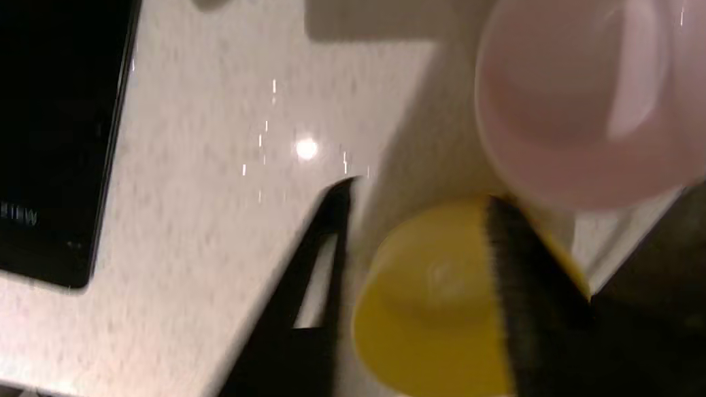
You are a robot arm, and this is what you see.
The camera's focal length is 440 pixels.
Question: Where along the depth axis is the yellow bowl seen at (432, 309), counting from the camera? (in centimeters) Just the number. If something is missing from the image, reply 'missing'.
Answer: 27.0

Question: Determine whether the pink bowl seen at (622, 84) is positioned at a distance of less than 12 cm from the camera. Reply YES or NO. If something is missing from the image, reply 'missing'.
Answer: NO

